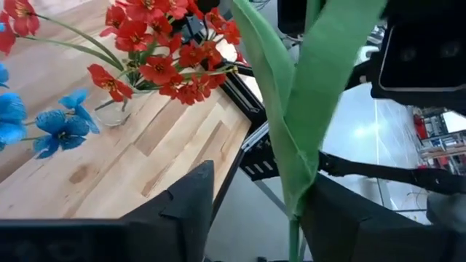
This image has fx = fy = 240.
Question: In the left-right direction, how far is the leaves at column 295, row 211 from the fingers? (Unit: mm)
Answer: Right by 14 millimeters

